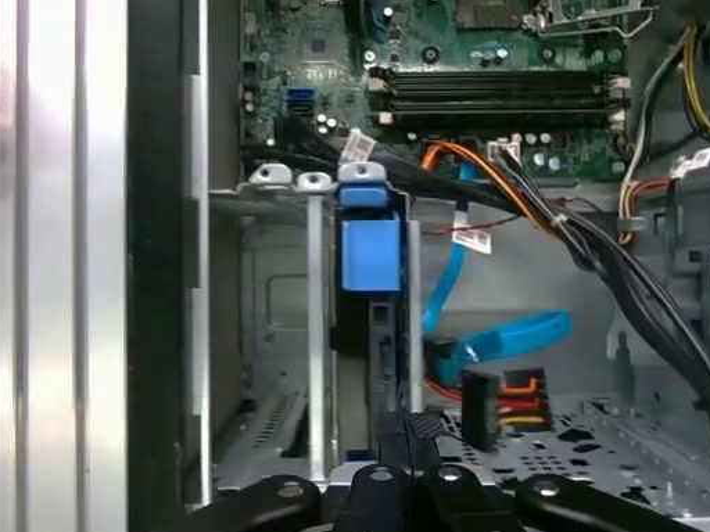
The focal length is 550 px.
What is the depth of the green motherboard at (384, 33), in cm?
34.9
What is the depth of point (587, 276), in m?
0.365
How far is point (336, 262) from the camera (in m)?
0.213
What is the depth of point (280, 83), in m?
0.351
